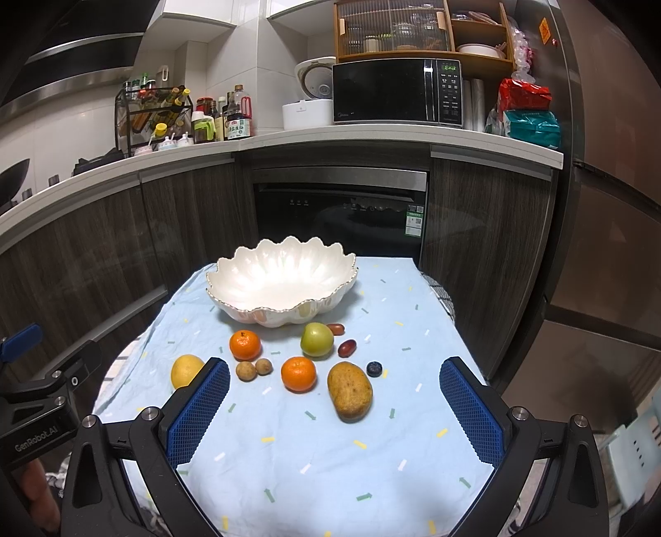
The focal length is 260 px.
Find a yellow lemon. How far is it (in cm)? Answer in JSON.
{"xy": [186, 366], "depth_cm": 26.4}
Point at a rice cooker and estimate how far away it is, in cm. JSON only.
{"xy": [313, 110], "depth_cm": 82.3}
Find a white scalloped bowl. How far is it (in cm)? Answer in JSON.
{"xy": [292, 280], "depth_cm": 54.3}
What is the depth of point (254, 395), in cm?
29.1
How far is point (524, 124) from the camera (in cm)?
36.7
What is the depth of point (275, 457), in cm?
21.5
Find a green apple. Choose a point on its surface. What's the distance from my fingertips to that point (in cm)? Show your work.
Where the fingertips would meet: pixel (336, 354), depth ~ 12.9 cm
Green apple: pixel (317, 338), depth ~ 33.8 cm
Forward = object depth - fingertip depth = 33.8 - 12.9 = 20.9 cm
Right of the fingertips ~ -2.4 cm
Down from the fingertips ~ 3.7 cm
Total distance = sqrt(forward**2 + right**2 + down**2) = sqrt(20.9**2 + (-2.4)**2 + 3.7**2) = 21.4 cm
